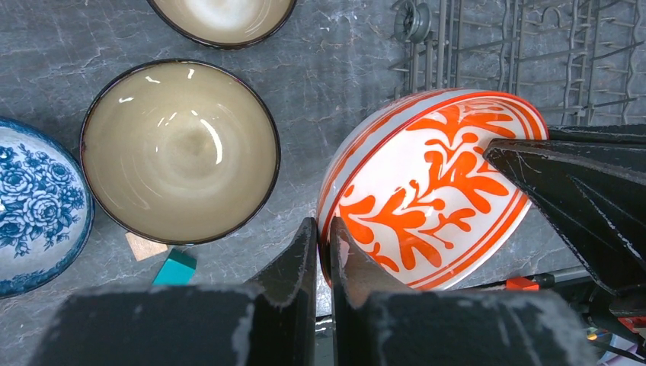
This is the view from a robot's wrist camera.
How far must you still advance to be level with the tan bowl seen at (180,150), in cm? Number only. 11.7
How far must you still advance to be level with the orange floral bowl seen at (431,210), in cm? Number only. 2.7
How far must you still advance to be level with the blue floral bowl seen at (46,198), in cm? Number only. 7.3
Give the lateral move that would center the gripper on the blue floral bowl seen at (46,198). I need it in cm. 21.6 left
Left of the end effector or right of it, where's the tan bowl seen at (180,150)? left
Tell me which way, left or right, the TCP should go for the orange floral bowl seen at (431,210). right
